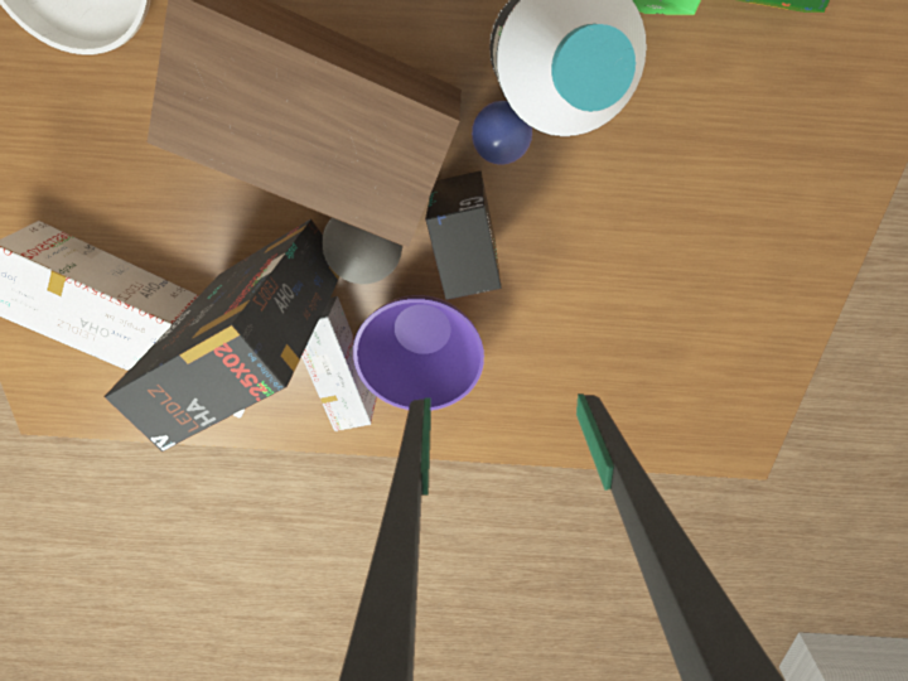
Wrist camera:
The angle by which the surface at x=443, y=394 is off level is 72 degrees.
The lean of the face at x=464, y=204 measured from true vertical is 1 degree.
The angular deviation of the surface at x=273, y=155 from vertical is 90 degrees.
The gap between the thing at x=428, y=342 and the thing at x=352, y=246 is 17 mm.
